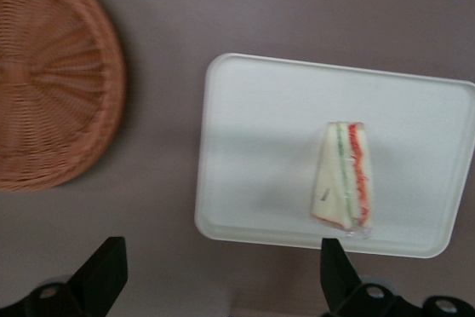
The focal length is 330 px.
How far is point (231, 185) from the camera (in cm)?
47.0
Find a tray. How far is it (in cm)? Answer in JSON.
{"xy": [268, 110], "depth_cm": 44.8}
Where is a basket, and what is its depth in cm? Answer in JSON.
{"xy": [50, 72], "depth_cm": 42.4}
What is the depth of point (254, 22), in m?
0.43
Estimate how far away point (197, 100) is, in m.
0.45
